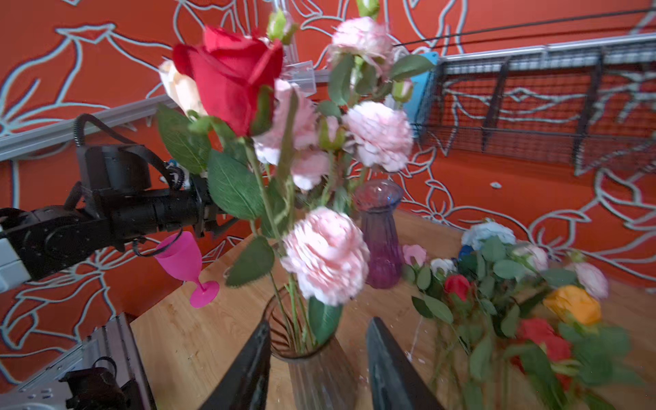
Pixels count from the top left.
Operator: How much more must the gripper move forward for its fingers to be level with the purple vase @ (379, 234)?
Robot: About 31.7 centimeters along the axis.
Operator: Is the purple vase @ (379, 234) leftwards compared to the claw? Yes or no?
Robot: no
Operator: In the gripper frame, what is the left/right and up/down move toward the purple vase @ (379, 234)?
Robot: Move the gripper 12.3 centimeters right and 18.0 centimeters down.
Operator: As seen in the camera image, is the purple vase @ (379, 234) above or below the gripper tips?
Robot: The purple vase @ (379, 234) appears above the gripper tips in the camera image.
